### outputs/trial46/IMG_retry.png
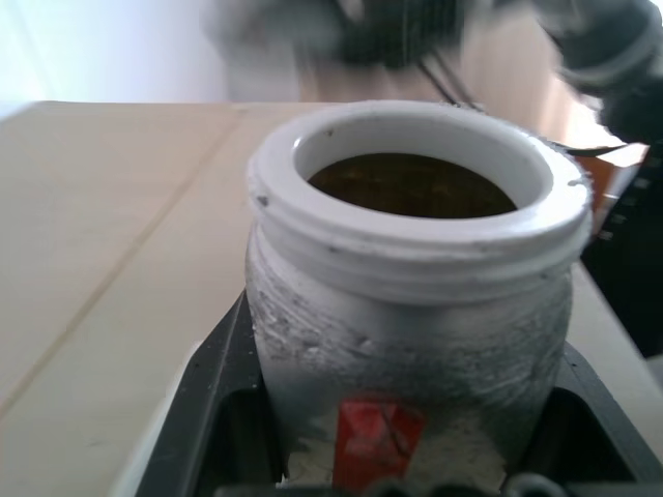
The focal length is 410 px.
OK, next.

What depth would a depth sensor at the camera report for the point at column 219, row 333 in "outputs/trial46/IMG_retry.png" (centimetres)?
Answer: 7.0
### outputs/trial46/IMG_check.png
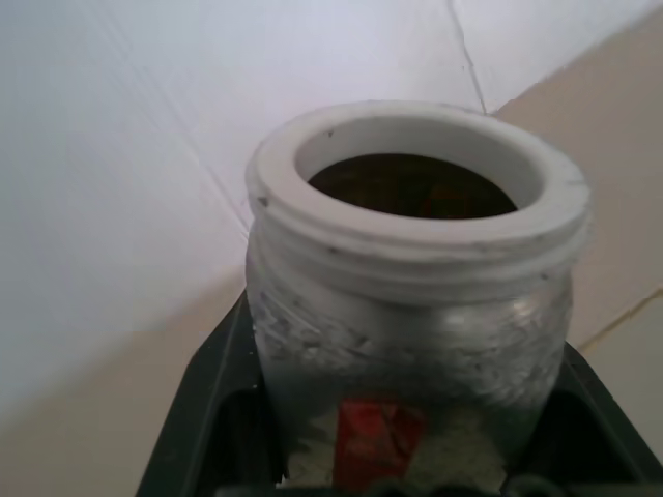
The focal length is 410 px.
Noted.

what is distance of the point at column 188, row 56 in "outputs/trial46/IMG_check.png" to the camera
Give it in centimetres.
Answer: 46.6
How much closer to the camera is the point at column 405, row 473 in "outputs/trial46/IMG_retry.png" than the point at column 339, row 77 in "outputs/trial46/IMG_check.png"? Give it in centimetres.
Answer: 48.6
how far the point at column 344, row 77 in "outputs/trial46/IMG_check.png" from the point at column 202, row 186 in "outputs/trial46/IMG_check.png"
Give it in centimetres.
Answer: 24.0
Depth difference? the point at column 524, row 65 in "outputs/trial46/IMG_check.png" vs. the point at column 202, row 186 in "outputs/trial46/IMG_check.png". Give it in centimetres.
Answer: 9.4
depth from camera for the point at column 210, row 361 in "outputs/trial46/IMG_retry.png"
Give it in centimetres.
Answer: 6.4
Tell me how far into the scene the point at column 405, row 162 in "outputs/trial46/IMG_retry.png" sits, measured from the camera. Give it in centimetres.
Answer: 6.9
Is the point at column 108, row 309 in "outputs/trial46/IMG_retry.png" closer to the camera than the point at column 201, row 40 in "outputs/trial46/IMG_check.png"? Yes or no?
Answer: yes
